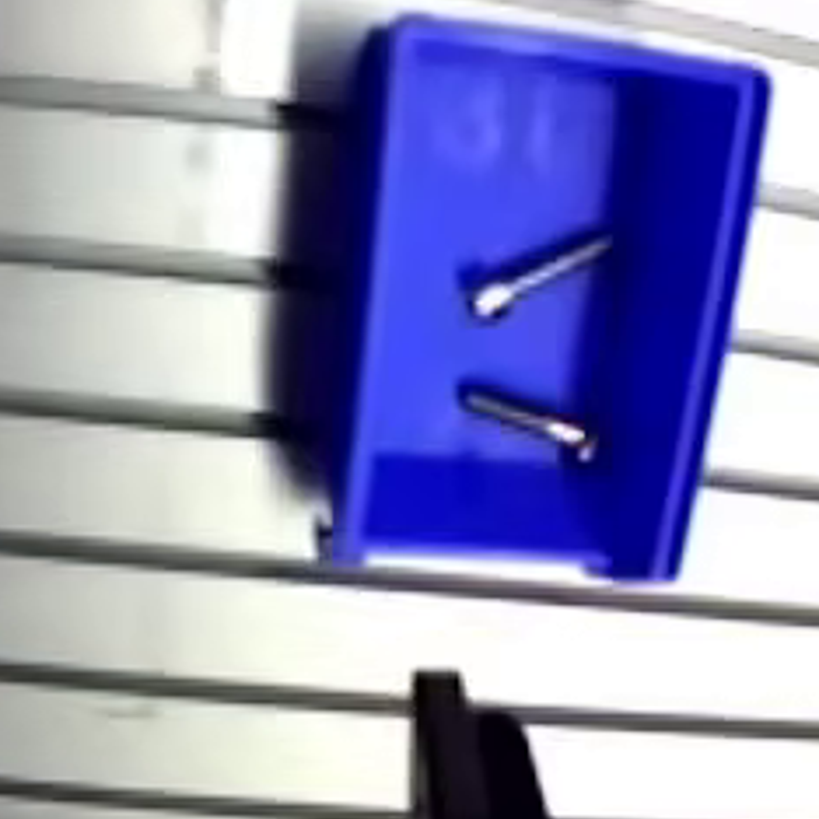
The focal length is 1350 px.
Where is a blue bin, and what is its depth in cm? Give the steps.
Position in the image: (547, 138)
Edges: (350, 285), (729, 329)
Size in the image = sqrt((729 - 350)^2 + (329 - 285)^2) = 382 px
True size: about 10.5 cm
Distance = focal length * true size / size in the image = 1350 * 10.5 / 382 = 37.1 cm
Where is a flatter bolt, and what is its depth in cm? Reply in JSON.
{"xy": [484, 404], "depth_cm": 42.4}
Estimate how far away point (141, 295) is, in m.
0.412
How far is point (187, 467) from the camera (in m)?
0.436
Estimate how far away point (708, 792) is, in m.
0.510
